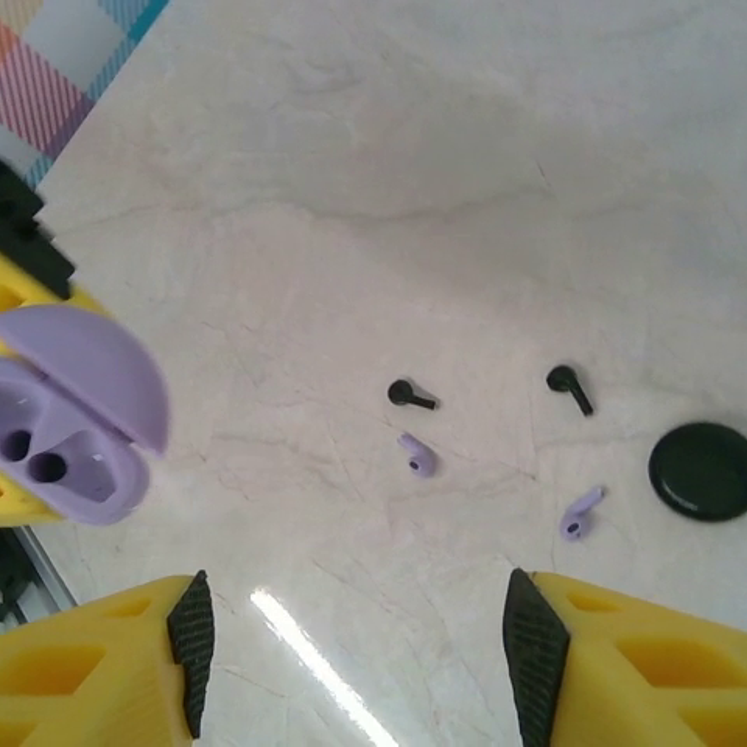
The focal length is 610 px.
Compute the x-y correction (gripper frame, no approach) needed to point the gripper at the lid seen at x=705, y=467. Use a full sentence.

The alignment correction needed for the lid seen at x=705, y=467 in the gripper's own frame is 169 millimeters right and 96 millimeters down.

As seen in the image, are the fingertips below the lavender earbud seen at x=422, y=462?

Yes.

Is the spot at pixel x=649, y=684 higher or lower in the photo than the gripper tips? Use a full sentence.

The spot at pixel x=649, y=684 is lower in the photo.

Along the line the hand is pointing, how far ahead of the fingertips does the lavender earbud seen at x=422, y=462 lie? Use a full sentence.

The approach-axis offset between the TCP and the lavender earbud seen at x=422, y=462 is 238 millimeters.

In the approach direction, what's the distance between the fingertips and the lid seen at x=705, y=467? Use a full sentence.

Along where the gripper points, the separation between its tips and the lid seen at x=705, y=467 is 174 millimeters.

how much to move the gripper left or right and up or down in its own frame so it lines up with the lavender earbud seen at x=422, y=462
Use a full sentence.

To center the lavender earbud seen at x=422, y=462 on the tool axis, the gripper moves 42 millimeters right and 136 millimeters down.

